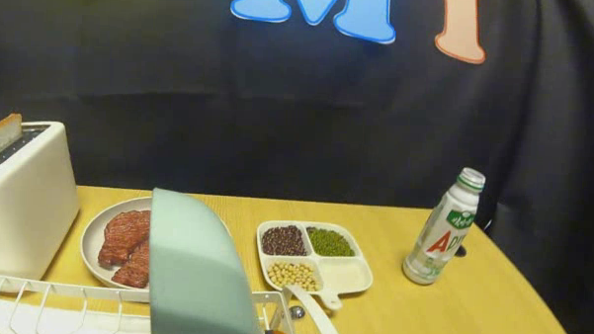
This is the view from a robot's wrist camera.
Measured in 3D, the distance from the white toaster at (x=4, y=202) to the spot at pixel (x=0, y=202) is 0.6 centimeters.
Seen from the camera, the white bottle at (x=443, y=227) lies at a depth of 39.8 centimeters.
When the spot at pixel (x=17, y=307) and the spot at pixel (x=73, y=131) are compared by distance to the camera, the closer is the spot at pixel (x=17, y=307).
